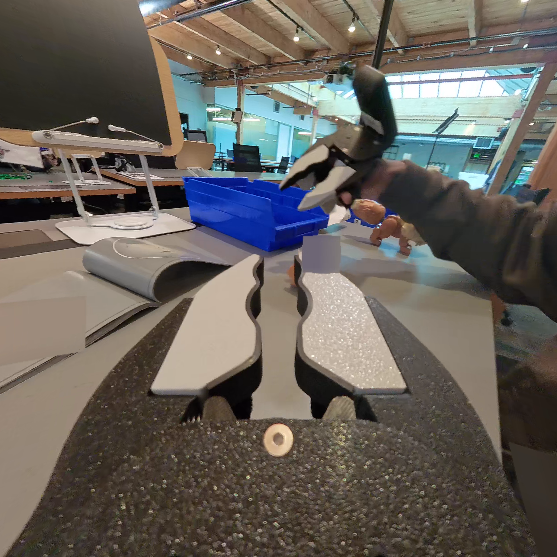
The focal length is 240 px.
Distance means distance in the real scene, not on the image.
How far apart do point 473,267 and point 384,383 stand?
428 mm

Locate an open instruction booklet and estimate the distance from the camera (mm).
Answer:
[141,266], 279 mm

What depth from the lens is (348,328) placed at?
0.265 ft

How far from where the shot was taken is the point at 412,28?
14.760 feet

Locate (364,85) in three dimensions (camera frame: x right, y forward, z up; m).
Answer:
(0.098, 0.272, 0.219)

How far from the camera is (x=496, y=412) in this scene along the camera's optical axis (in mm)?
204

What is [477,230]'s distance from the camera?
359mm

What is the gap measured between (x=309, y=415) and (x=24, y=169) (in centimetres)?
251.7

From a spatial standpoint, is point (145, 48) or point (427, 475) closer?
point (427, 475)

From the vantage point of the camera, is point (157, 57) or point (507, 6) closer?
point (157, 57)

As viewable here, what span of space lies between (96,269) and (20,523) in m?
0.246

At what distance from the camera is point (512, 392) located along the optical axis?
23.1 centimetres

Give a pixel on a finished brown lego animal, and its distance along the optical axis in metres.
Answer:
(389, 228), 0.553 metres

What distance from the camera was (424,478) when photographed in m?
0.045

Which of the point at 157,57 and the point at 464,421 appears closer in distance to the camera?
the point at 464,421

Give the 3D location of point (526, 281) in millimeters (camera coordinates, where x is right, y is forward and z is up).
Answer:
(343, 334, -4)

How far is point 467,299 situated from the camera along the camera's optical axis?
0.384 meters

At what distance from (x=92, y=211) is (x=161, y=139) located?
127.9 cm

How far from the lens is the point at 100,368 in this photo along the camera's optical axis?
0.202 meters
